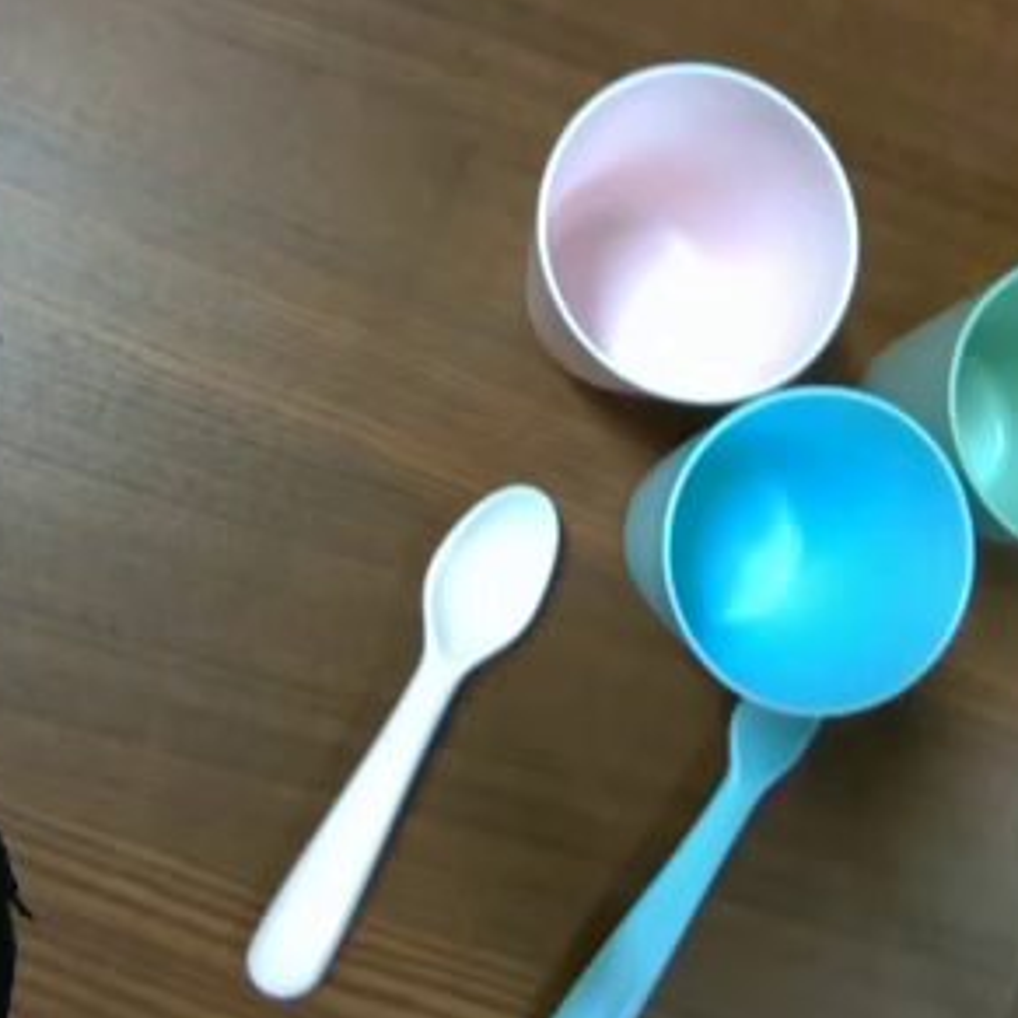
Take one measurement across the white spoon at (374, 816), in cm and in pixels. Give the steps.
True size: about 16.0 cm
Endpoints: (288, 999), (531, 487)
Size in pixels = sqrt((531 - 288)^2 + (999 - 487)^2) = 567 px
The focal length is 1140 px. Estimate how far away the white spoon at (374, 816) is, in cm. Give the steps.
Distance = focal length * true size / size in pixels = 1140 * 16.0 / 567 = 32.2 cm
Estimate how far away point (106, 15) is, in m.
0.319
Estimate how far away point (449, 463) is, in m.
0.333
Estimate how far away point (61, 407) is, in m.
0.315
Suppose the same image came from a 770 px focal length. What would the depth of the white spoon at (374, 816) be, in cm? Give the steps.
Distance = focal length * true size / size in pixels = 770 * 16.0 / 567 = 21.7 cm
